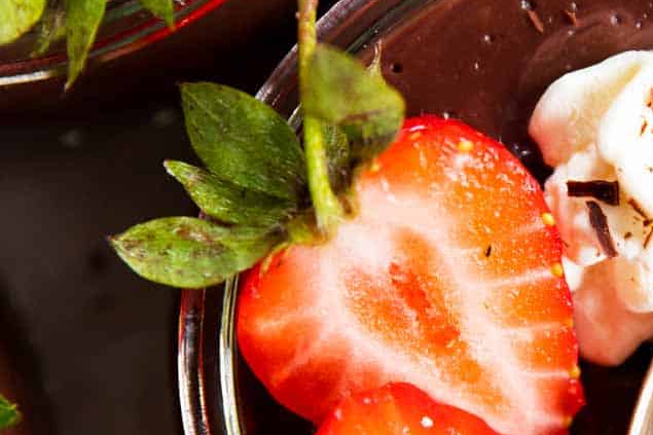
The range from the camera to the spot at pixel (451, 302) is 236 mm.
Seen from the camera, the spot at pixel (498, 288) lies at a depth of 235 mm.
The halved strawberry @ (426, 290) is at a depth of 236 mm.
